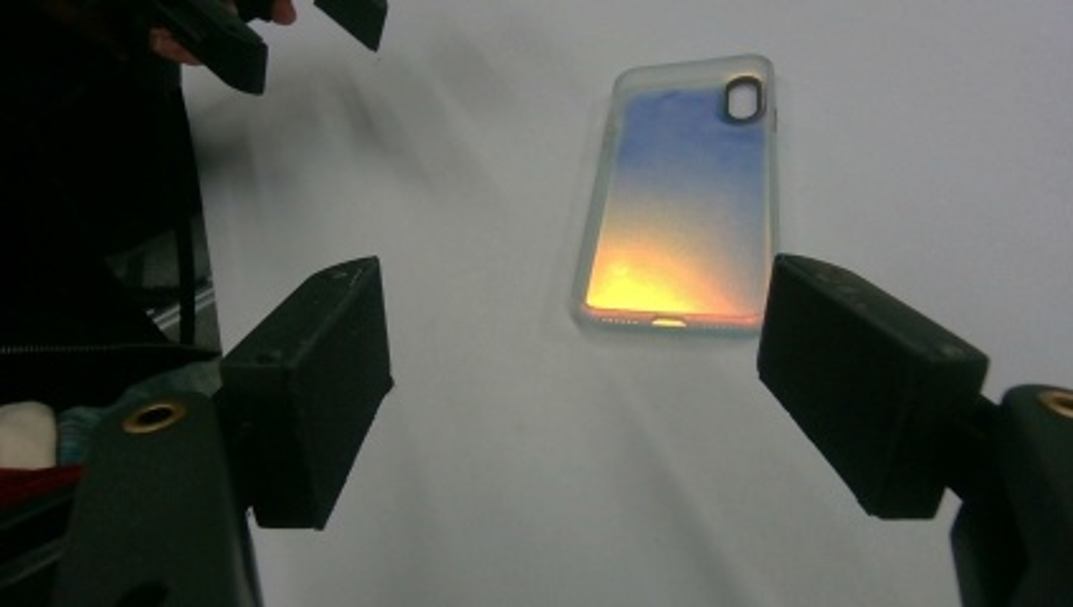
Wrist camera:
distance from camera to the iridescent pink-blue phone case @ (684, 206) in centimeters? Just the number.

22.9

Not the length, the width: how wide is the iridescent pink-blue phone case @ (684, 206) in centimeters? Just the number.

7.6

